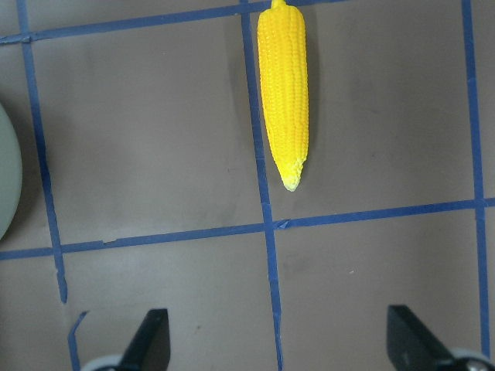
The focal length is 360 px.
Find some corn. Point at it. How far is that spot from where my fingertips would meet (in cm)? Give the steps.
Where the fingertips would meet: at (275, 316), depth ~ 16.0 cm
Corn: at (281, 23), depth ~ 33.9 cm
Ahead = object depth - fingertip depth = 33.9 - 16.0 = 17.9 cm
Right of the fingertips ~ 1.9 cm
Down from the fingertips ~ -21.2 cm
Straight-line distance = sqrt(ahead**2 + right**2 + down**2) = sqrt(17.9**2 + 1.9**2 + (-21.2)**2) = 27.8 cm
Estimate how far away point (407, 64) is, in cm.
38.8
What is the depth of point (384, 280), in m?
0.412
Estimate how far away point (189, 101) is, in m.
0.395
